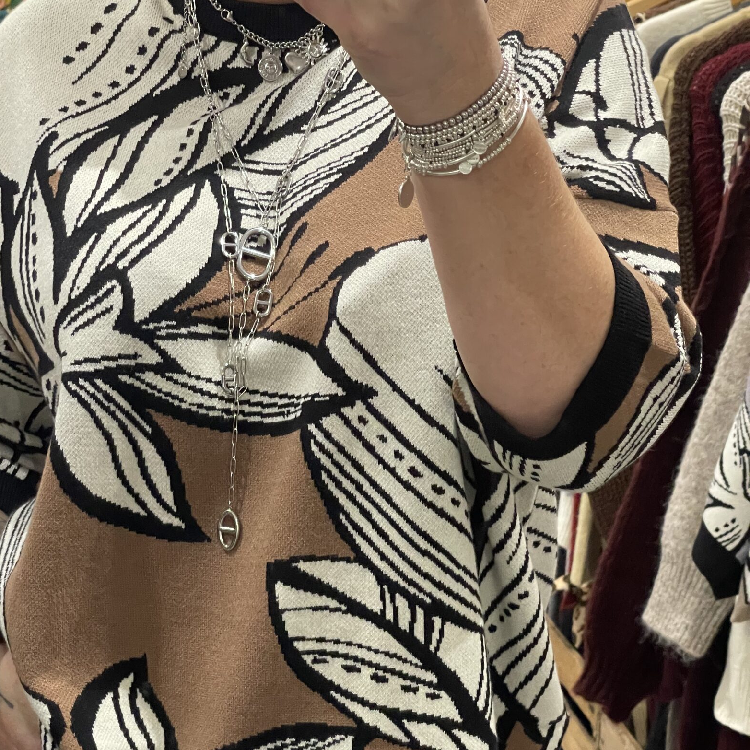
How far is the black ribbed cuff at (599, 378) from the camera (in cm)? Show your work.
Edges: (488, 445), (645, 300)
Physical size ≈ 12.8 cm
Size in the image = √((645 − 488)² + (445 − 300)²) = 214 px
Focal length ≈ 2270 px
Distance = focal length × physical size ÷ size in the image = 2270 × 12.8 ÷ 214 = 135.8 cm
